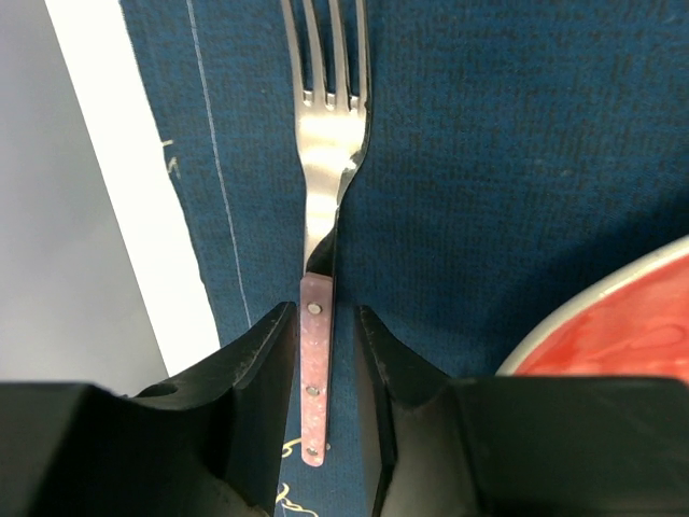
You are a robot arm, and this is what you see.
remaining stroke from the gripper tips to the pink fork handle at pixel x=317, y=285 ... 0.4 in
